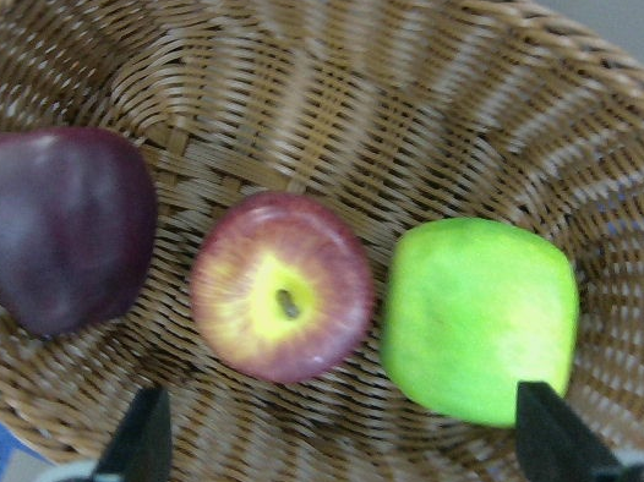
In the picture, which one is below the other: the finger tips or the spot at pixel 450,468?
The spot at pixel 450,468.
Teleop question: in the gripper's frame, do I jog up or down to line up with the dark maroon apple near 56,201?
up
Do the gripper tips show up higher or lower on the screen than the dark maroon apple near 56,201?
Lower.
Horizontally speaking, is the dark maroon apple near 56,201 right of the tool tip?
No.
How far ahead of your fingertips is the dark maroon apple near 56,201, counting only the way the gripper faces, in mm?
53
